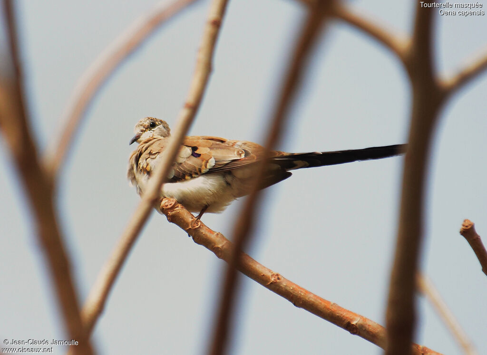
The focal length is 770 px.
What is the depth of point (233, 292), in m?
0.332
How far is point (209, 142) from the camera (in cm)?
78.6
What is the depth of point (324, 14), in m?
0.331
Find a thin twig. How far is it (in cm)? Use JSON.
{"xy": [277, 280], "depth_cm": 56.1}
